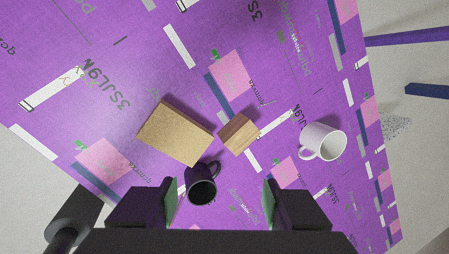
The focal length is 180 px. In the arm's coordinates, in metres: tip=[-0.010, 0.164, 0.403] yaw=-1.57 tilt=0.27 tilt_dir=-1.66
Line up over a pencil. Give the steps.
Pencil: pixel (178, 207)
Where the gripper would land: (184, 101)
Offset right in the picture ≈ -0.029 m
Offset up in the picture ≈ -0.290 m
Picture right, in the arm's axes = (cos(yaw), sin(yaw)) = (cos(-1.57), sin(-1.57)) = (0.001, -1.000)
Picture up, in the arm's axes = (-sin(yaw), cos(yaw)) = (1.000, 0.001)
Move = offset right * picture right + offset up * picture up = -0.029 * (0.001, -1.000) + (-0.290) * (1.000, 0.001) = (-0.290, 0.029) m
Target = tip + move = (-0.010, 0.164) + (-0.290, 0.029) = (-0.300, 0.193) m
Distance to move = sqrt((-0.290)^2 + 0.029^2) = 0.291 m
Lined up before the move (within 0.02 m)? 0.291 >= 0.02, so no
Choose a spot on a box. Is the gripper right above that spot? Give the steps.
Box: pixel (174, 134)
Where the gripper would land: (184, 101)
Offset right in the picture ≈ -0.025 m
Offset up in the picture ≈ -0.062 m
Picture right, in the arm's axes = (cos(yaw), sin(yaw)) = (cos(-1.57), sin(-1.57)) = (0.001, -1.000)
Picture up, in the arm's axes = (-sin(yaw), cos(yaw)) = (1.000, 0.001)
Move = offset right * picture right + offset up * picture up = -0.025 * (0.001, -1.000) + (-0.062) * (1.000, 0.001) = (-0.062, 0.025) m
Target = tip + move = (-0.010, 0.164) + (-0.062, 0.025) = (-0.072, 0.189) m
Distance to move = sqrt((-0.062)^2 + 0.025^2) = 0.067 m
Lined up (within 0.02 m)? 0.067 >= 0.02, so no
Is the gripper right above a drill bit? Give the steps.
Drill bit: pixel (267, 103)
Where the gripper would land: (184, 101)
Offset right in the picture ≈ 0.212 m
Offset up in the picture ≈ -0.013 m
Picture right, in the arm's axes = (cos(yaw), sin(yaw)) = (cos(-1.57), sin(-1.57)) = (0.001, -1.000)
Picture up, in the arm's axes = (-sin(yaw), cos(yaw)) = (1.000, 0.001)
Move = offset right * picture right + offset up * picture up = 0.212 * (0.001, -1.000) + (-0.013) * (1.000, 0.001) = (-0.013, -0.212) m
Target = tip + move = (-0.010, 0.164) + (-0.013, -0.212) = (-0.023, -0.048) m
Distance to move = sqrt((-0.013)^2 + (-0.212)^2) = 0.212 m
Lined up (within 0.02 m)? 0.212 >= 0.02, so no
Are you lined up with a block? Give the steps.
Block: pixel (238, 133)
Where the gripper would land: (184, 101)
Offset right in the picture ≈ 0.110 m
Offset up in the picture ≈ -0.063 m
Picture right, in the arm's axes = (cos(yaw), sin(yaw)) = (cos(-1.57), sin(-1.57)) = (0.001, -1.000)
Picture up, in the arm's axes = (-sin(yaw), cos(yaw)) = (1.000, 0.001)
Move = offset right * picture right + offset up * picture up = 0.110 * (0.001, -1.000) + (-0.063) * (1.000, 0.001) = (-0.063, -0.110) m
Target = tip + move = (-0.010, 0.164) + (-0.063, -0.110) = (-0.073, 0.054) m
Distance to move = sqrt((-0.063)^2 + (-0.110)^2) = 0.127 m
Lined up (within 0.02 m)? 0.127 >= 0.02, so no
